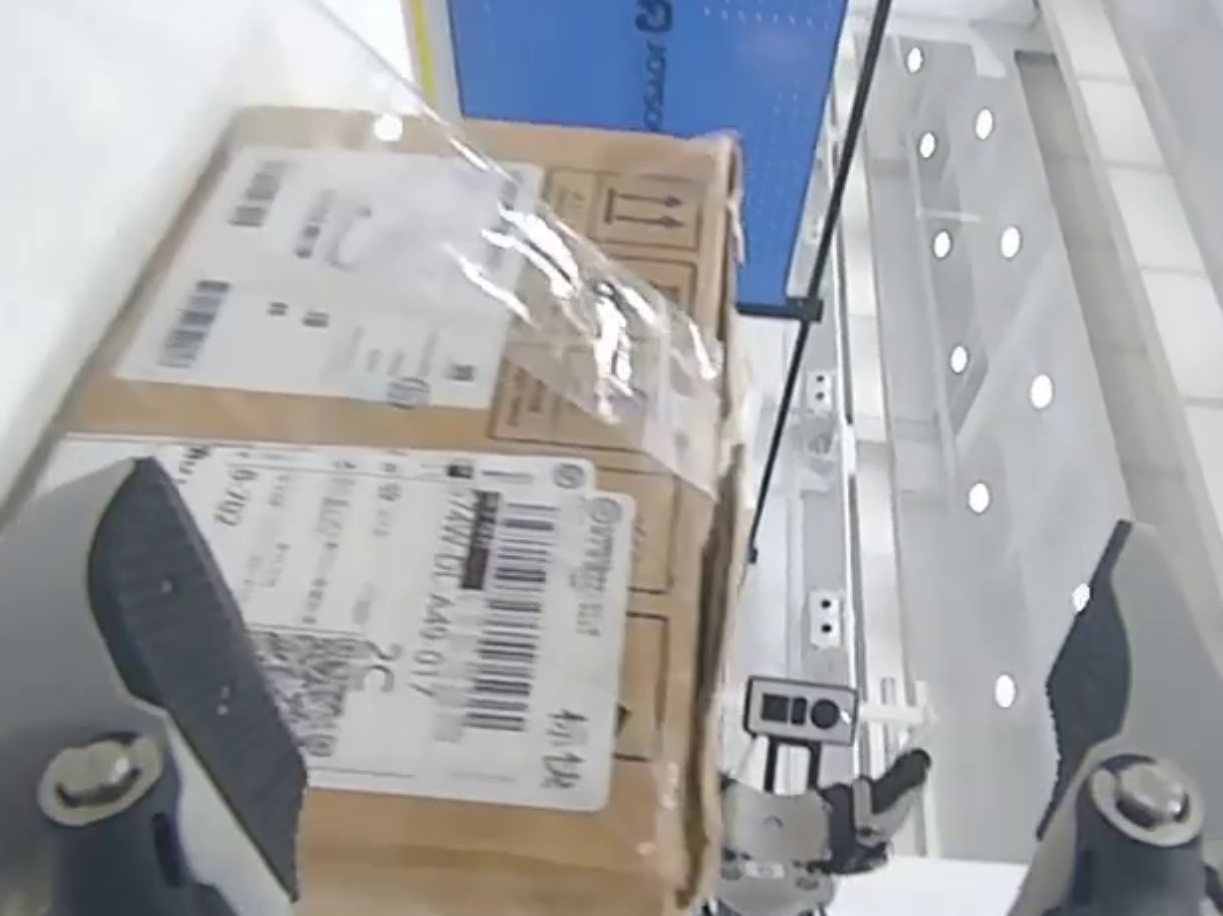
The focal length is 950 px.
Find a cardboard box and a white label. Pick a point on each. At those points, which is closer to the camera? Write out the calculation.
Cardboard box: at (514, 889), depth: about 18.0 cm
White label: at (363, 275), depth: about 26.6 cm
Comparison: 18.0 < 26.6
Closer to the camera: cardboard box
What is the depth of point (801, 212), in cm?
250.4
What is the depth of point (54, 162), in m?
0.227
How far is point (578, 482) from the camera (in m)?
0.227
